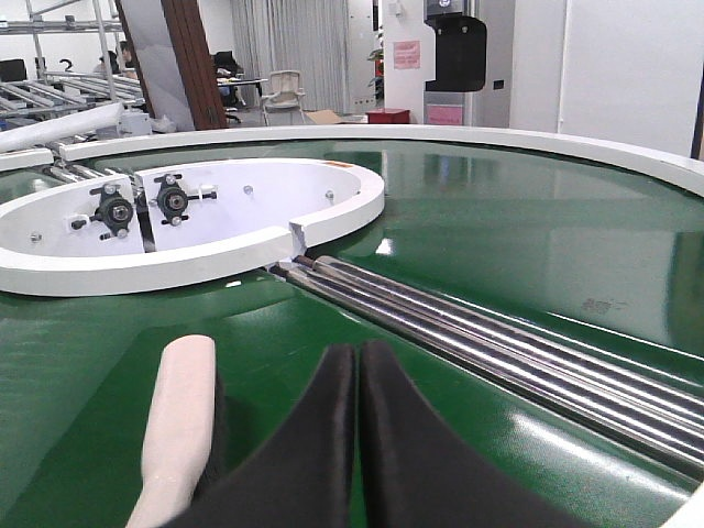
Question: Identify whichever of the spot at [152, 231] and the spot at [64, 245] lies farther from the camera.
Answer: The spot at [152, 231].

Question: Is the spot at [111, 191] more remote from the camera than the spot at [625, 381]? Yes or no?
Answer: Yes.

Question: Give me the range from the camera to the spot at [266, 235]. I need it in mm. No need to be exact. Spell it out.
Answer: Six hundred seventy millimetres.

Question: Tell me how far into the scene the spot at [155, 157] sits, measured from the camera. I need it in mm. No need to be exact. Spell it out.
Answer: One thousand four hundred ninety millimetres.

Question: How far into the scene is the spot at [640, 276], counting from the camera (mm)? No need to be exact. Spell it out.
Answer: Five hundred ninety-seven millimetres.

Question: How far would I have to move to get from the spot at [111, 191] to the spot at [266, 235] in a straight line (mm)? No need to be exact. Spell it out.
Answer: Five hundred seven millimetres.

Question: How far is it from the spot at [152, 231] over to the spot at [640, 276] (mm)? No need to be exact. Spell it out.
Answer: Eight hundred eighty-seven millimetres.

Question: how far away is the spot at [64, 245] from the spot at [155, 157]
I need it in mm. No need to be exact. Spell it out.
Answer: Five hundred ninety-one millimetres.

